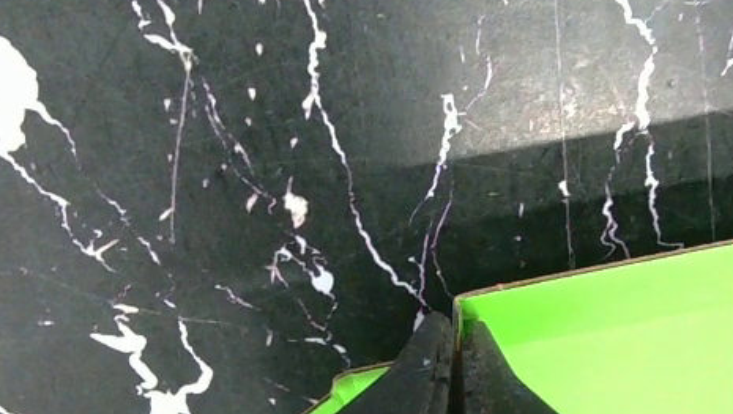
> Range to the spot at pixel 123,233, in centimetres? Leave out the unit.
18.2
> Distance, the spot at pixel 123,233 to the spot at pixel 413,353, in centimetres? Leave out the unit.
9.6
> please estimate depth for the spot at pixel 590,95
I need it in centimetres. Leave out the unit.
16.5
